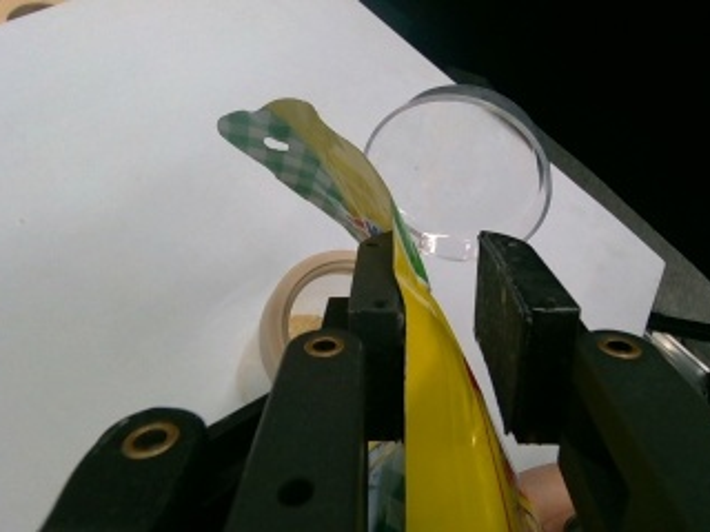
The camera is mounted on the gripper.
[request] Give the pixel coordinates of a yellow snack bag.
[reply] x=444, y=444
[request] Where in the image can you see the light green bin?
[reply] I'd need a view that shows the light green bin, and this one doesn't.
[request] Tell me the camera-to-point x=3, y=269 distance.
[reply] It's roughly 268 mm from the lens.
